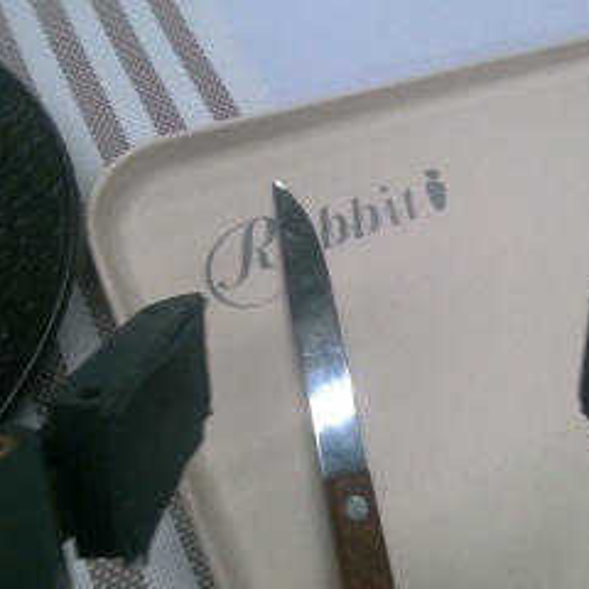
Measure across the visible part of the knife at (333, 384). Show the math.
Actual span ≈ 1.3 cm
Endpoints: (308, 390), (349, 381)
Span in pixels = √((349 − 308)² + (390 − 381)²) = 42 px
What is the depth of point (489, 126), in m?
0.23
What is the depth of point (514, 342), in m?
0.19
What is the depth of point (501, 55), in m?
0.24
